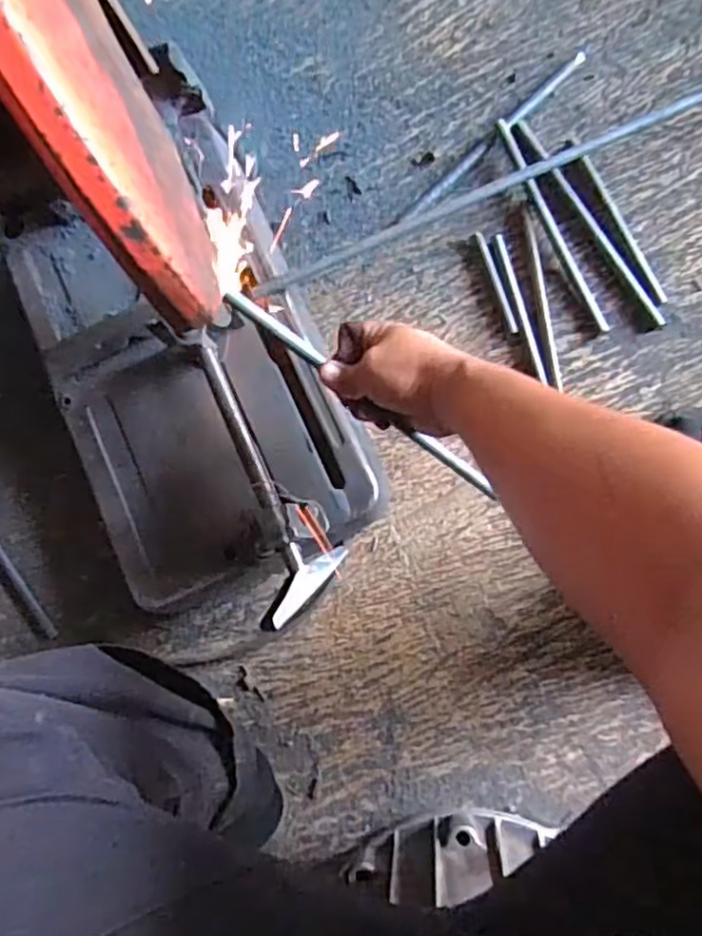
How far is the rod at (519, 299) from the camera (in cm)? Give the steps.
Endpoints: (496, 235), (542, 381)
Real size ≈ 15.2 cm
Size in the image = √((542 − 496)² + (381 − 235)²) = 153 px
Focal length ≈ 670 px
Depth = focal length × real size / size in the image = 670 × 15.2 / 153 = 66.6 cm
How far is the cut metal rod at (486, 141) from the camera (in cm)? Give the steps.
Endpoints: (409, 216), (585, 52)
Real size ≈ 24.9 cm
Size in the image = √((585 − 409)² + (216 − 52)²) = 241 px
Depth = focal length × real size / size in the image = 670 × 24.9 / 241 = 69.2 cm
